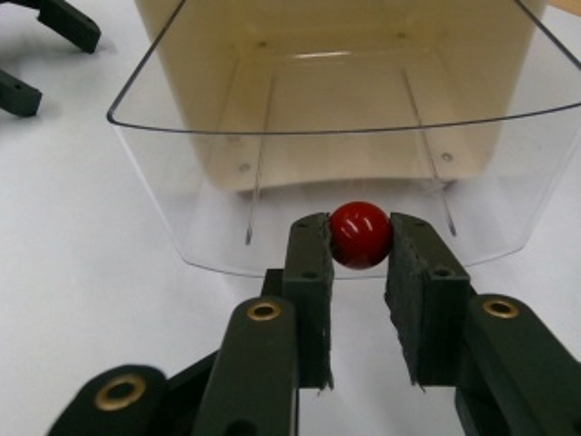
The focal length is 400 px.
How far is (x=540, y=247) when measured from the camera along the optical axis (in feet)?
0.530

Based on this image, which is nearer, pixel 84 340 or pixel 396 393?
pixel 396 393

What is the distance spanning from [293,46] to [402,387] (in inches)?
9.43

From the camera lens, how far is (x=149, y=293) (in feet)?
0.557

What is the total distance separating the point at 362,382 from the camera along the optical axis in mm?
135

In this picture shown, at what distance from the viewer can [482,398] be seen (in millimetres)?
66

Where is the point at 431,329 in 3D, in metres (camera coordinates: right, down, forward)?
(0.027, 0.021, 0.073)

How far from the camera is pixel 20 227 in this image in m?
0.203

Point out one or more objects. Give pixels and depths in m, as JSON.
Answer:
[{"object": "red ball knob", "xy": [360, 235], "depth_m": 0.095}]

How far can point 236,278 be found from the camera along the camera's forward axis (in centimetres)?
17.0

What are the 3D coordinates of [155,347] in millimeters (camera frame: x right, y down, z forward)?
(-51, 49, 154)

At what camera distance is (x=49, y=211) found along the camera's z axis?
208 mm

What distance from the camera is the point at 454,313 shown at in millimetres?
71

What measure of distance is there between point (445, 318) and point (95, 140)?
0.233m

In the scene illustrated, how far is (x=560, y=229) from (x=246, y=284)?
5.56 inches

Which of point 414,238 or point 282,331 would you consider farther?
point 414,238

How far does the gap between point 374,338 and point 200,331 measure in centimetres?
6.7

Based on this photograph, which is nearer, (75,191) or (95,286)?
(95,286)
